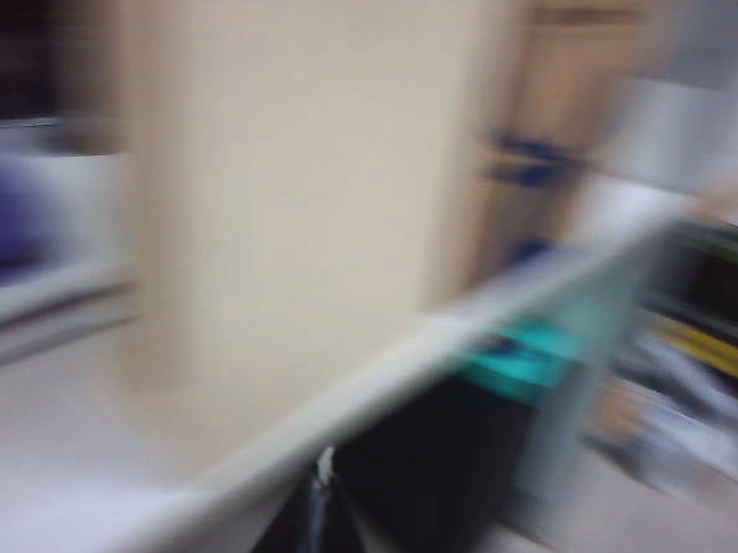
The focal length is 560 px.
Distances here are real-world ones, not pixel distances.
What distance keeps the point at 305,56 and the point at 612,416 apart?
1088 millimetres

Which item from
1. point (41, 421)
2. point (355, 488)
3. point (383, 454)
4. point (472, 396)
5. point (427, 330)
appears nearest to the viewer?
point (41, 421)

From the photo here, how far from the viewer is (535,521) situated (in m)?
1.04

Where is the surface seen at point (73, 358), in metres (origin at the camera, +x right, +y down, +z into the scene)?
(-0.187, 0.052, 0.362)

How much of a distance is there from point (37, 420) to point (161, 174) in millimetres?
193

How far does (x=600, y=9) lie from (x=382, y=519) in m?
0.91

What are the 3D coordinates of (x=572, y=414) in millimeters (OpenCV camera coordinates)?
(327, 221, 901)

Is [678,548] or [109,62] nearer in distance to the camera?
[109,62]

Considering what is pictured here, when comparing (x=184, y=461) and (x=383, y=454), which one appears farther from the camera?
(x=383, y=454)

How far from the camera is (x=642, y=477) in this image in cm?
119.3

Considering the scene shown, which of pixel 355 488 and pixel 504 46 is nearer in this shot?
pixel 504 46

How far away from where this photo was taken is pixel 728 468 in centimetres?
112.4

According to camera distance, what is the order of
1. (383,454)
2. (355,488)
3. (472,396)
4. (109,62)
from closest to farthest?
(109,62) < (472,396) < (383,454) < (355,488)

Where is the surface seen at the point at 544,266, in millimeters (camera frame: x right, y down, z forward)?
(165, -10, 526)

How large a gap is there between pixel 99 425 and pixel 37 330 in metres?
0.09

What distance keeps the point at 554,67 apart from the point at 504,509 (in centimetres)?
85.6

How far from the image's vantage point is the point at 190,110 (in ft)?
0.66

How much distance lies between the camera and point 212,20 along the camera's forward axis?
192mm

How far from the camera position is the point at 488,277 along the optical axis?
1.503 ft

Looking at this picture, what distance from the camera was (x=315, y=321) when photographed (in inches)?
12.07

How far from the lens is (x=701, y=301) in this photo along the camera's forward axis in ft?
3.98

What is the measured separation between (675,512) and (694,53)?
0.92 meters

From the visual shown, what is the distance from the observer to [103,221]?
15.92 inches
